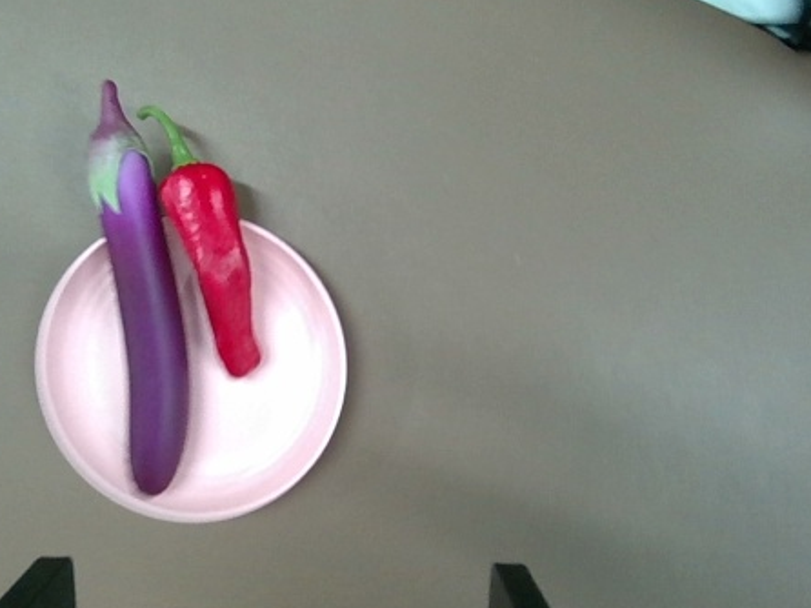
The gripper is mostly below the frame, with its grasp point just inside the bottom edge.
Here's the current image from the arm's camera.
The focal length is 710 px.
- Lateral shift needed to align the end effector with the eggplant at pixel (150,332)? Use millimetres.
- From here, 96 mm left.
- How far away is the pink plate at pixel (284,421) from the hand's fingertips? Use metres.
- 0.300 m, roughly.
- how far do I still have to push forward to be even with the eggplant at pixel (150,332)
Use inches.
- 10.2 in from the fingertips.
